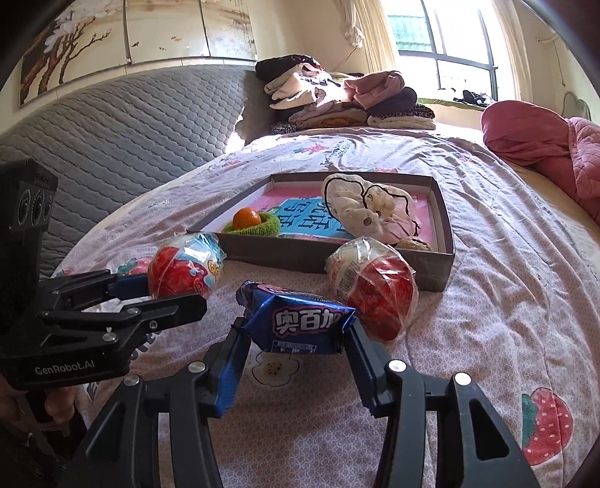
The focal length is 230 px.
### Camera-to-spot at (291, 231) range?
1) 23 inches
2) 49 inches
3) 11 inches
3

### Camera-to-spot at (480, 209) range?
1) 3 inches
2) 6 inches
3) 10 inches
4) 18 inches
3

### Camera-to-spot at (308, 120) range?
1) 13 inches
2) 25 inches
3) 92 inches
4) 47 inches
4

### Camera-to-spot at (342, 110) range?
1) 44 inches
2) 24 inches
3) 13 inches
1

